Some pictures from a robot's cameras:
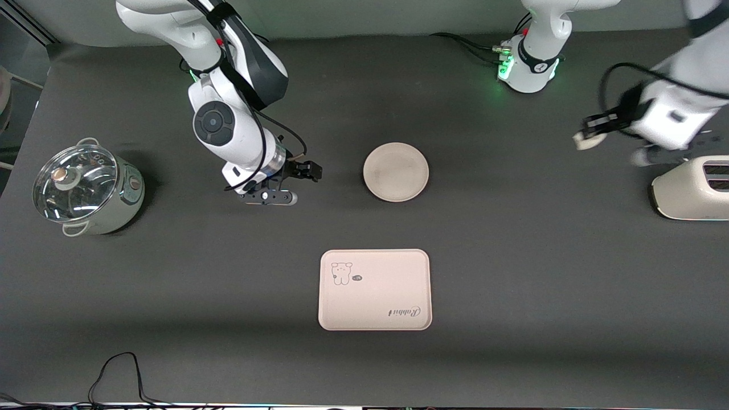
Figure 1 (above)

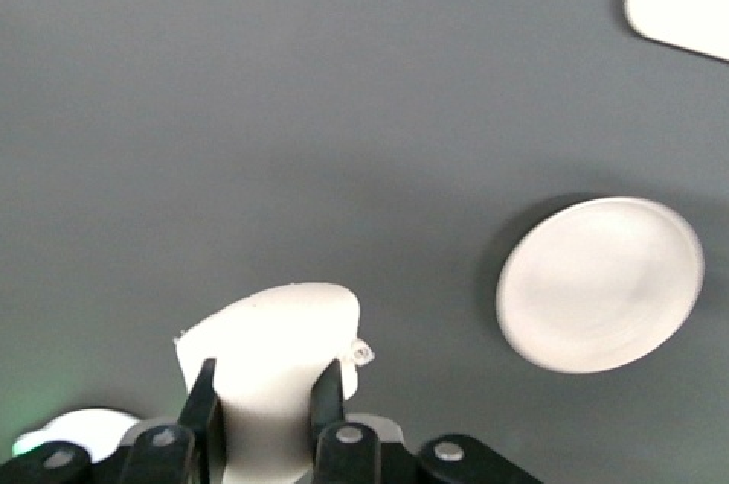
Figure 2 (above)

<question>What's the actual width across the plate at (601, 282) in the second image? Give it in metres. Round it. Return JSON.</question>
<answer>{"result_m": 0.21}</answer>
